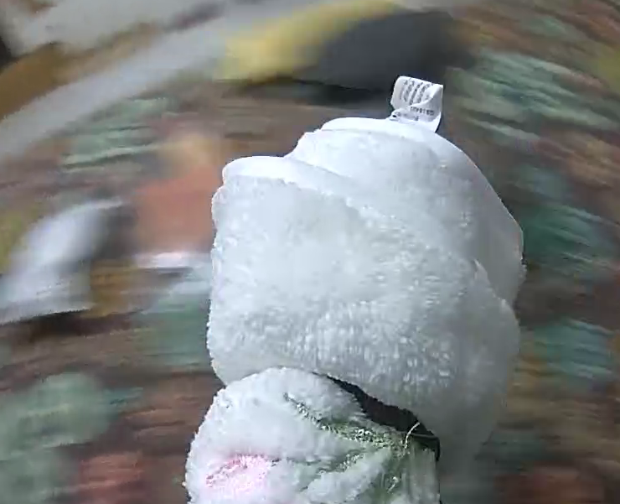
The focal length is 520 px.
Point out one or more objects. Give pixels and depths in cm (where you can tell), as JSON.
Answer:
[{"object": "small white care tag", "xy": [417, 101]}, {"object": "rolled white terry towel", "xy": [350, 340], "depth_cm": 9.5}]

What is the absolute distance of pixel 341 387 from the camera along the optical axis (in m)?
0.096

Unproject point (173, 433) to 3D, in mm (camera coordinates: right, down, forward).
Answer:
(-72, 91, 248)

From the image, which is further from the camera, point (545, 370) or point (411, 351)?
point (545, 370)

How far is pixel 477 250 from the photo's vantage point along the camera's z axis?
11.2 cm

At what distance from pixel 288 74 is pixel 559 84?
0.236m

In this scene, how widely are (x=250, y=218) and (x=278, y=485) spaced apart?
0.178ft

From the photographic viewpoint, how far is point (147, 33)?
2.495 metres

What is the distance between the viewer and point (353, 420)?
9.3cm

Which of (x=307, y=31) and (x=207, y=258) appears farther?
(x=307, y=31)

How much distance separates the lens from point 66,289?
33.5 centimetres

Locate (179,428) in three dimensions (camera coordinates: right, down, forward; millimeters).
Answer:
(-68, 89, 249)

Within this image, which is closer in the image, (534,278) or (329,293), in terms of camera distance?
(329,293)

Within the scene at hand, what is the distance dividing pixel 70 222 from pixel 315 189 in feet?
1.095

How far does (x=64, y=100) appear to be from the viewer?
2.353 metres

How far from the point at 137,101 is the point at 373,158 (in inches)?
20.26

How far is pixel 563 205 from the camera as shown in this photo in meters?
0.275

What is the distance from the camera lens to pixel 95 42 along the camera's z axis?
8.753 feet
